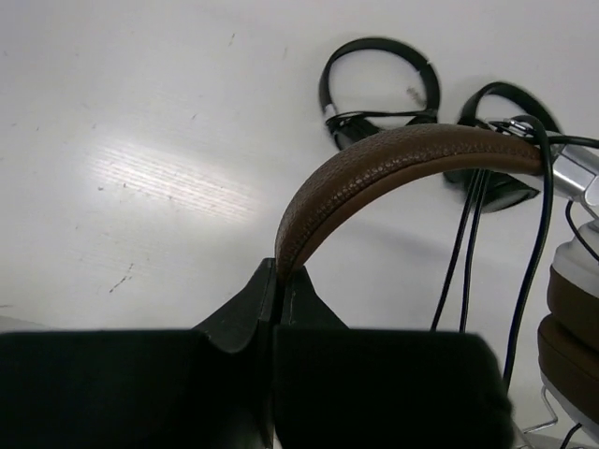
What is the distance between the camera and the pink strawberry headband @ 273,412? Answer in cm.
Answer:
I can't find the pink strawberry headband in this picture.
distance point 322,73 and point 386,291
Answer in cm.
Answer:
27.3 centimeters
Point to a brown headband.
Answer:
374,159
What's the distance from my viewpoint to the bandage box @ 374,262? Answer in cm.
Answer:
I don't see the bandage box anywhere in the frame.
